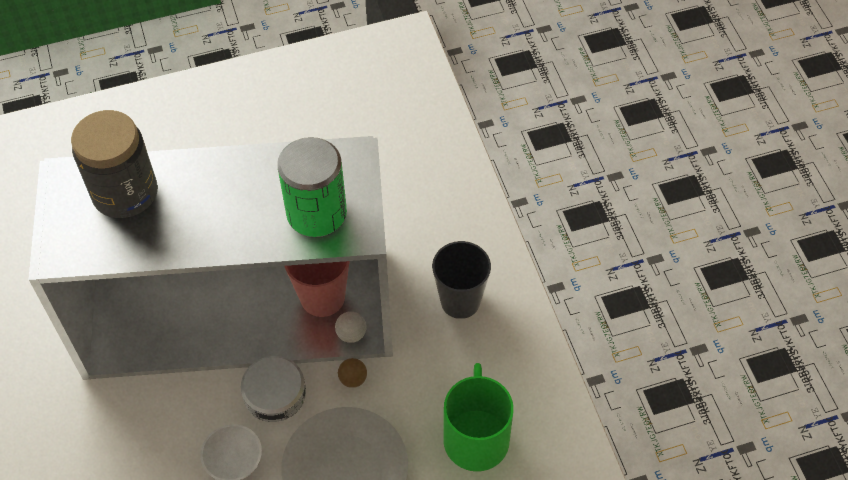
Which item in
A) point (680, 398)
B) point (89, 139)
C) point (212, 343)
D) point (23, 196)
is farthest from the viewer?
point (680, 398)

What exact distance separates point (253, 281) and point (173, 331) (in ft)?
0.433

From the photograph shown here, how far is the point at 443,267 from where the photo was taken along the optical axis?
176.3cm

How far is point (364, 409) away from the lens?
1700 mm

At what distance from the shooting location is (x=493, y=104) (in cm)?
315.9

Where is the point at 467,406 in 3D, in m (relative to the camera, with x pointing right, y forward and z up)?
(0.058, 1.693, -0.221)

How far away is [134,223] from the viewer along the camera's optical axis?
1.551 metres

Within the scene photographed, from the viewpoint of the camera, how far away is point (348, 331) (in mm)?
1725

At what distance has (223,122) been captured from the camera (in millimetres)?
1973

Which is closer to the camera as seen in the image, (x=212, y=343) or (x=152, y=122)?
(x=212, y=343)

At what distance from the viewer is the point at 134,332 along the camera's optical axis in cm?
176.8

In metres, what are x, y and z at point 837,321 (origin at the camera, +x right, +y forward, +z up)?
(0.918, 2.830, -0.181)

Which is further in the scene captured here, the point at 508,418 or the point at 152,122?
the point at 152,122

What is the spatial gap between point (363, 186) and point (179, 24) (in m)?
1.882

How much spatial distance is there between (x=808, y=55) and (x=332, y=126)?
1713 millimetres

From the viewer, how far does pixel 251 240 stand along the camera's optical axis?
5.042ft

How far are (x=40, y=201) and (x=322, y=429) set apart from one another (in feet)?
1.530
